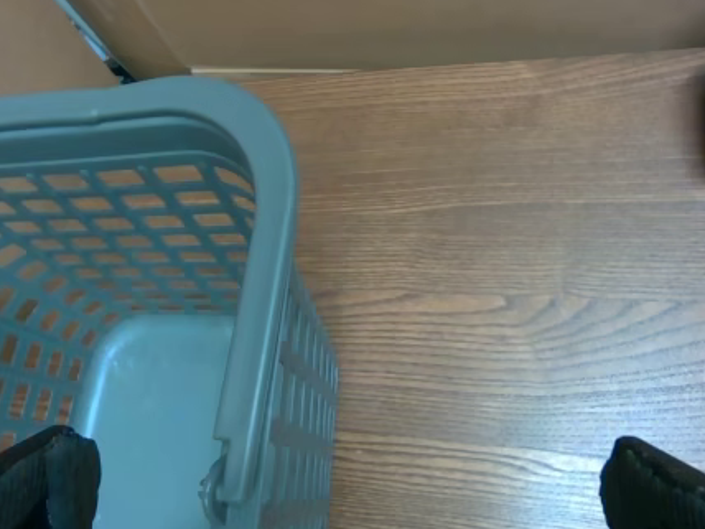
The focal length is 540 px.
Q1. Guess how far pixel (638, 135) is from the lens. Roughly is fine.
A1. About 49 centimetres.

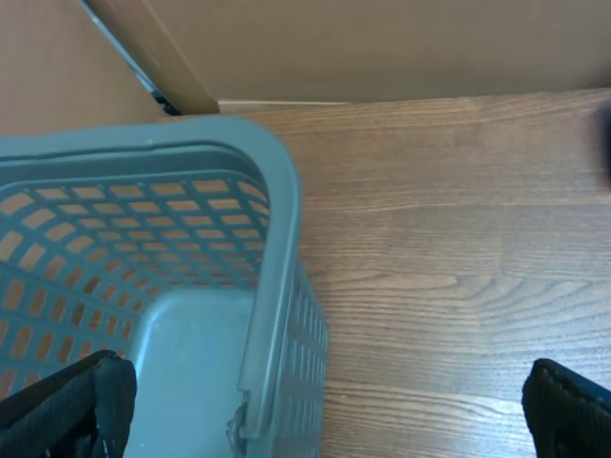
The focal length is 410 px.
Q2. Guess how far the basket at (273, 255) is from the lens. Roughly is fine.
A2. About 20 centimetres.

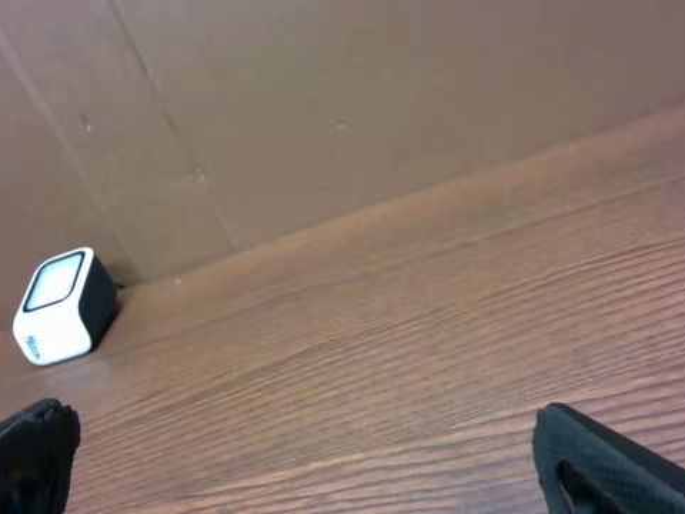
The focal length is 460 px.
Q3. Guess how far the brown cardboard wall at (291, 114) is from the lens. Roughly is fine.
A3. About 56 centimetres.

